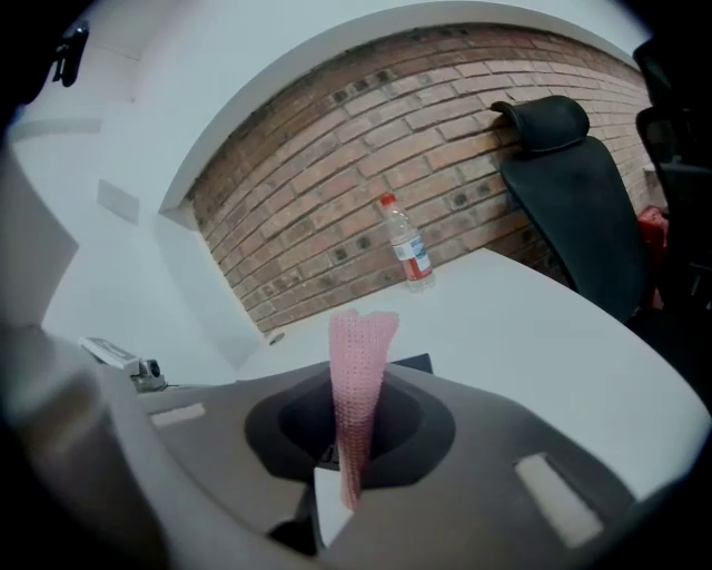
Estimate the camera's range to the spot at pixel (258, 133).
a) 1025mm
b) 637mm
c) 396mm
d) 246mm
c) 396mm
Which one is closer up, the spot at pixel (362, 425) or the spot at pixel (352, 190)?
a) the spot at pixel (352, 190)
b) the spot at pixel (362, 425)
b) the spot at pixel (362, 425)
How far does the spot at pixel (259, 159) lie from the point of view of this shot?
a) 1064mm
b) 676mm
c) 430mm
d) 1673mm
c) 430mm
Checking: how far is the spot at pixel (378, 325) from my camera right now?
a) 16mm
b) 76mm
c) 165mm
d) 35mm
b) 76mm
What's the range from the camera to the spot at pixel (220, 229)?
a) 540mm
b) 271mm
a) 540mm
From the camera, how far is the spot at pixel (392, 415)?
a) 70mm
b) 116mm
a) 70mm
